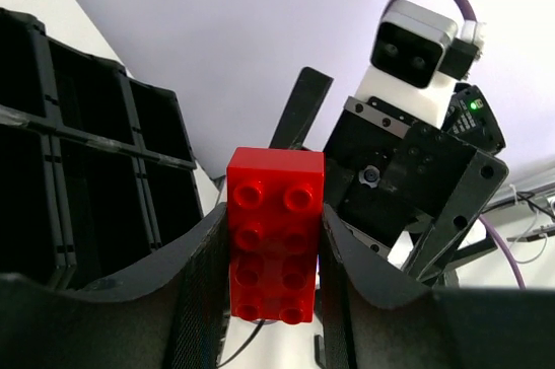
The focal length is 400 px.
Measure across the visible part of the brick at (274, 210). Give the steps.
True size ≈ 6.5 cm
Edge pixels: (271, 319), (276, 148)
Apparent size = sqrt((276 - 271)^2 + (319 - 148)^2) = 171 px
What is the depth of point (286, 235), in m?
0.132
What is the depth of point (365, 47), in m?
0.701
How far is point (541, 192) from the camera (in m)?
0.827
